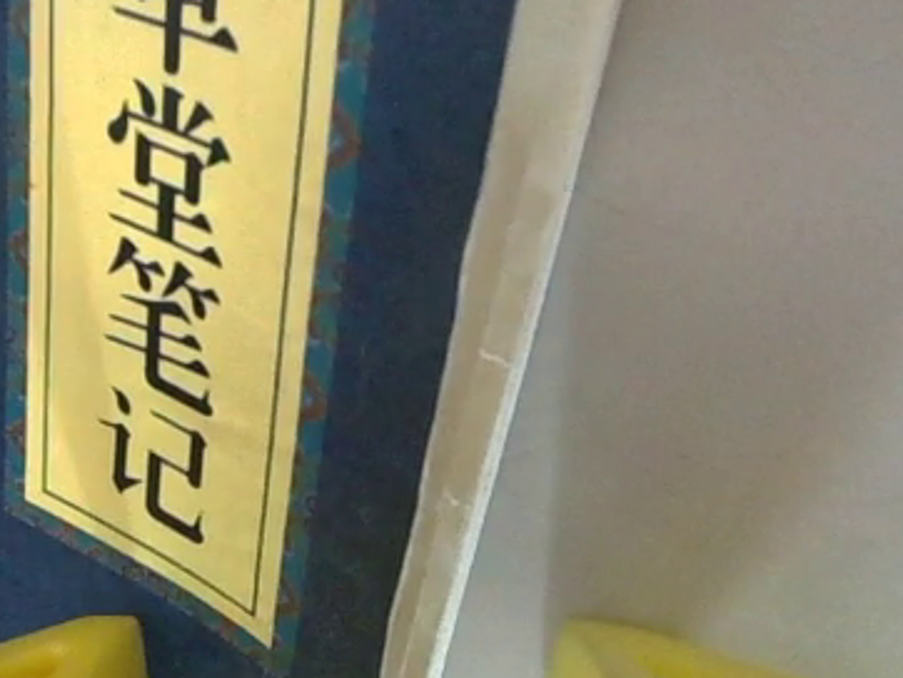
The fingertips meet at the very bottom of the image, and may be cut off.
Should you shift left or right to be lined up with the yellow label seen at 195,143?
left
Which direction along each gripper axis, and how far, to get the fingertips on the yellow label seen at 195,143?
left 1.3 cm; up 5.0 cm; forward 0.6 cm
